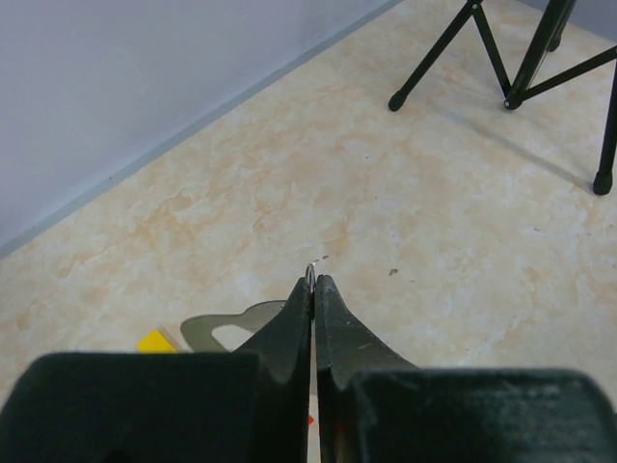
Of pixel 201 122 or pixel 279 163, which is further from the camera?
pixel 201 122

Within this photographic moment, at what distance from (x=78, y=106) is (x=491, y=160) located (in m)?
0.489

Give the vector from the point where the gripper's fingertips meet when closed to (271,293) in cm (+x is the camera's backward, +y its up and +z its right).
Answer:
(-28.7, -4.6, -4.1)

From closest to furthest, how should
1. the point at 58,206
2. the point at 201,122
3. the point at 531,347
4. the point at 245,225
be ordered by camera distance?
the point at 531,347, the point at 245,225, the point at 58,206, the point at 201,122

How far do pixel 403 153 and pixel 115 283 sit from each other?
37.1 centimetres

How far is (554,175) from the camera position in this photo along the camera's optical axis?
1.618 feet

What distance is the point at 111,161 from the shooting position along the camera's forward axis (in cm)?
53.7

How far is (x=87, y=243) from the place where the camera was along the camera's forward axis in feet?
1.586

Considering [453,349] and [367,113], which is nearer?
[453,349]

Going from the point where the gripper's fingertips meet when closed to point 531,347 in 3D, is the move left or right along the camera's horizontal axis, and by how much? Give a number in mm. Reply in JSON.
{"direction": "right", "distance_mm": 210}

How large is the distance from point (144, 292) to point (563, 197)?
0.485 metres

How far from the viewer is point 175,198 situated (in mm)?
511

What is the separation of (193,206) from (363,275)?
0.720 ft

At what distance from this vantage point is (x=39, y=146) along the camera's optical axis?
0.463 m

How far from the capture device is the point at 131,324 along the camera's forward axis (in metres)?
0.428

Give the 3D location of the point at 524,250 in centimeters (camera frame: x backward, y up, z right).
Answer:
(-44.4, -2.0, 23.4)

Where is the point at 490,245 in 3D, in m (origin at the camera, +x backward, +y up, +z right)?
(-0.450, -0.015, 0.198)

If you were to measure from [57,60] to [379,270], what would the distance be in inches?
15.57

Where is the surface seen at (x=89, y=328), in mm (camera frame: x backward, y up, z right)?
(-429, -99, -225)

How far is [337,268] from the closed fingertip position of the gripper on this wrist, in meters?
0.300

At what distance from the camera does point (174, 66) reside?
520mm

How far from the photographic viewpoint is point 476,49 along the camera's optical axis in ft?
2.052

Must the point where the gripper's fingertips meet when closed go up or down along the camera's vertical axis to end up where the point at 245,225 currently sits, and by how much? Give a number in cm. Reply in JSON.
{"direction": "up", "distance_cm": 2.7}

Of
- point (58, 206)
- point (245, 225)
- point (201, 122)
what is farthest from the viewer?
point (201, 122)

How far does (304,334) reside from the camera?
0.094 m

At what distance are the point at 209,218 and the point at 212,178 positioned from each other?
60mm

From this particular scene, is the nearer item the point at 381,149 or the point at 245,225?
the point at 245,225
